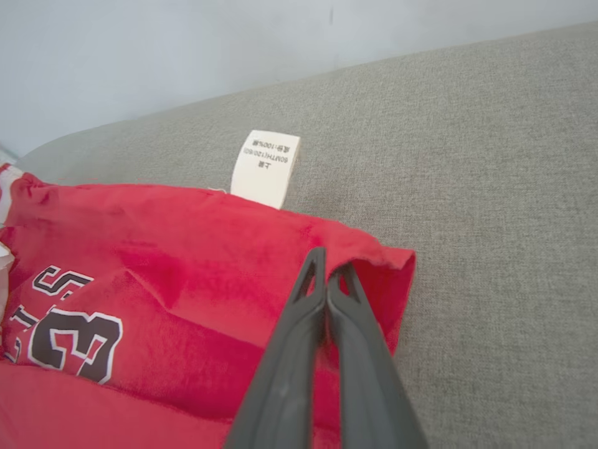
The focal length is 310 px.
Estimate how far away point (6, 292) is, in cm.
23.2
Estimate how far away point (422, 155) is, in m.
0.179
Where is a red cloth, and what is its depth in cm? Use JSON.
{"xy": [155, 269], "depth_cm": 17.9}
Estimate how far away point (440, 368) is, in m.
0.118
